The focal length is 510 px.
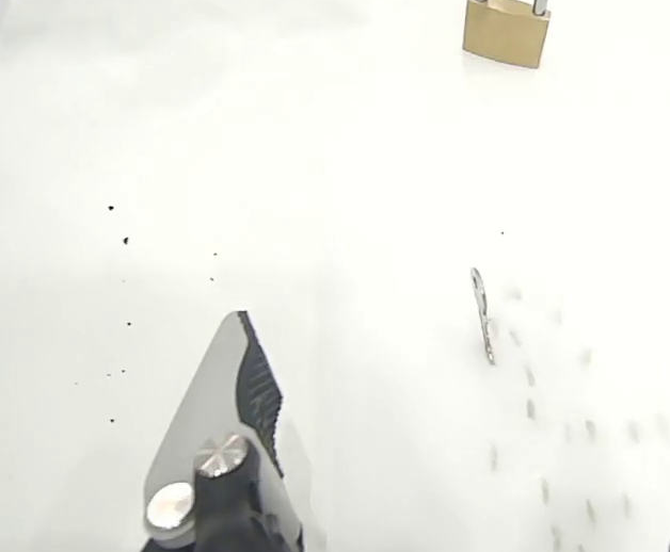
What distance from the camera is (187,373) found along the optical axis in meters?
0.214

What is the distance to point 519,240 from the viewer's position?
0.713 feet

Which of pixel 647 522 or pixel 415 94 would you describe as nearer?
pixel 647 522

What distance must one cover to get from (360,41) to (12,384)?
23.1 centimetres

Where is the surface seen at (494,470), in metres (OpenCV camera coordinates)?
(0.058, 0.071, 0.175)

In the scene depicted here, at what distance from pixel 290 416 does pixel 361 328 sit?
43 mm

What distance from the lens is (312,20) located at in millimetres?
306

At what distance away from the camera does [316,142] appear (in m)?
0.260

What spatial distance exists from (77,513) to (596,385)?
0.195 m

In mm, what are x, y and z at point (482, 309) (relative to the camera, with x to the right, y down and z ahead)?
(62, 14, 204)

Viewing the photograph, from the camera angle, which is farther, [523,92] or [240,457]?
[523,92]

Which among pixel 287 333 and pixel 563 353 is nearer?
pixel 563 353

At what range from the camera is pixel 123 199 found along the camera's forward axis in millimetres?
261

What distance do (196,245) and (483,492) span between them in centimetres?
15.8

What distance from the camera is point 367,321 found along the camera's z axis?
21.1 centimetres

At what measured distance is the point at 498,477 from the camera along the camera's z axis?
0.570ft

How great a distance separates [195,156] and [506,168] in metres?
0.149

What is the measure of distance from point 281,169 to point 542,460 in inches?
6.86

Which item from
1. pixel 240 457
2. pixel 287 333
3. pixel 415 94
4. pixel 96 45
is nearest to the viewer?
pixel 240 457

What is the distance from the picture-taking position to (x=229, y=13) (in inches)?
12.51

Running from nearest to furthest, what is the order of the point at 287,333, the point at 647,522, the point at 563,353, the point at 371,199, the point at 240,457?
1. the point at 240,457
2. the point at 647,522
3. the point at 563,353
4. the point at 287,333
5. the point at 371,199

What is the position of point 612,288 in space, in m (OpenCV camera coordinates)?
(0.119, 0.005, 0.199)

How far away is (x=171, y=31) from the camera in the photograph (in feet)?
1.035
